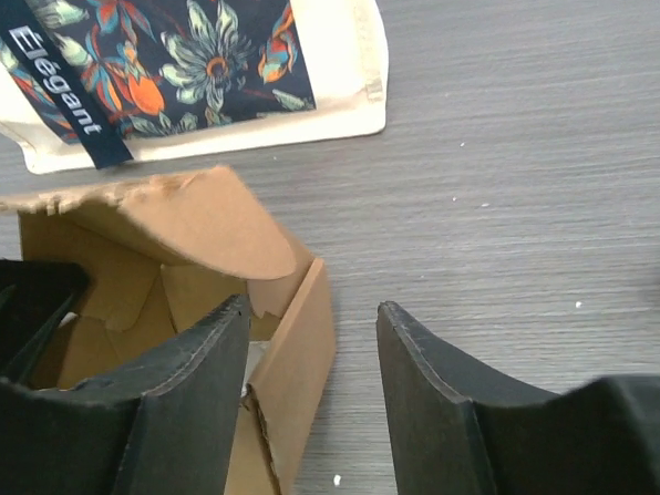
- need to line the fingers up with the small cardboard box at x=164, y=277, which way, left or right?
- Compared with the jaws, the small cardboard box at x=164, y=277 is off to the left.
- If the end effector travels 30 millimeters straight along where it's pointed, does it stop short of the small cardboard box at x=164, y=277? Write 1 for yes and 0 for no.
- 1
